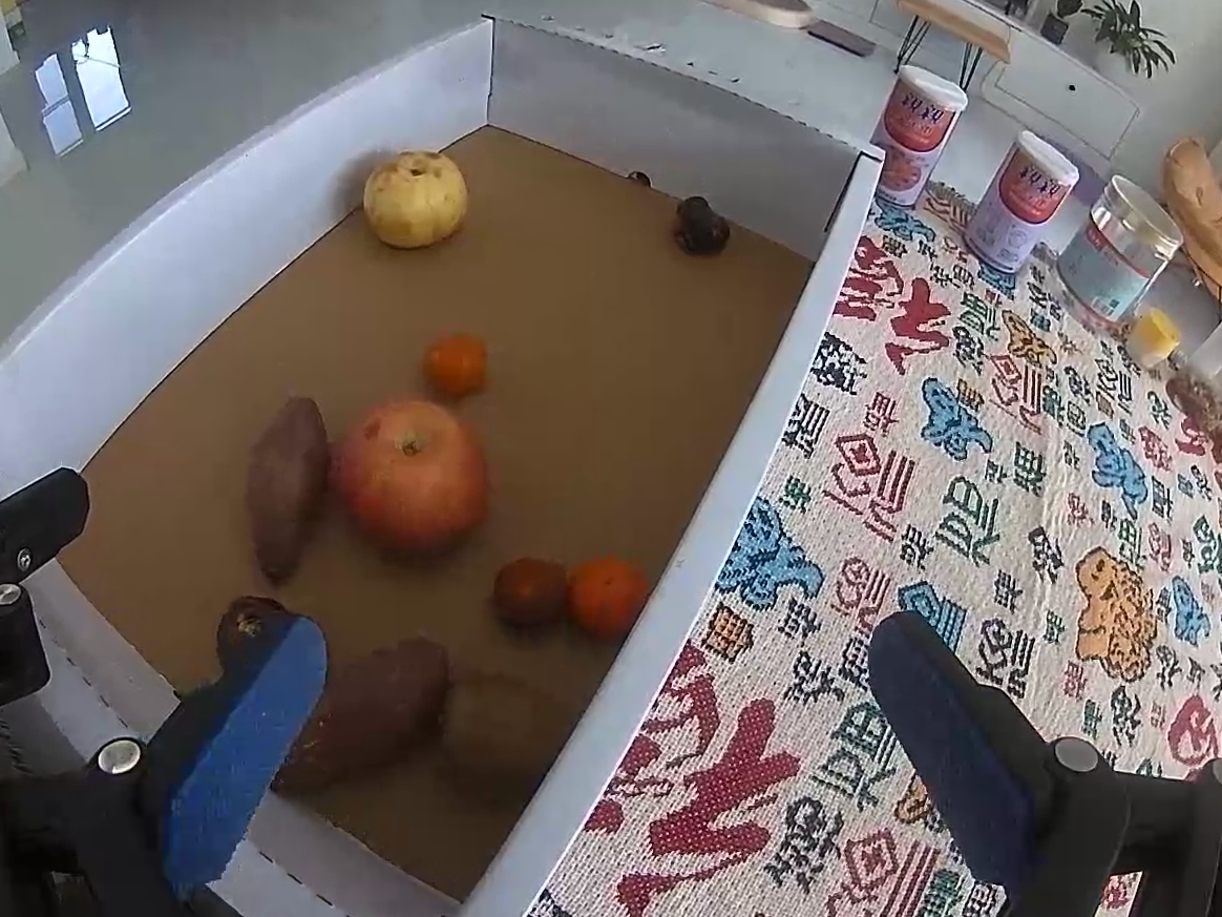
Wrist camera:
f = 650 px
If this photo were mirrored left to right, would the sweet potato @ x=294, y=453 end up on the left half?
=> no
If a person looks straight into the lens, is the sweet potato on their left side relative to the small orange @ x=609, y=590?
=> no
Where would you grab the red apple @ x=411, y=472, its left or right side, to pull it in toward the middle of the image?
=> right
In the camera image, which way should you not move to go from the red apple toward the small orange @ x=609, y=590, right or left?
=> left
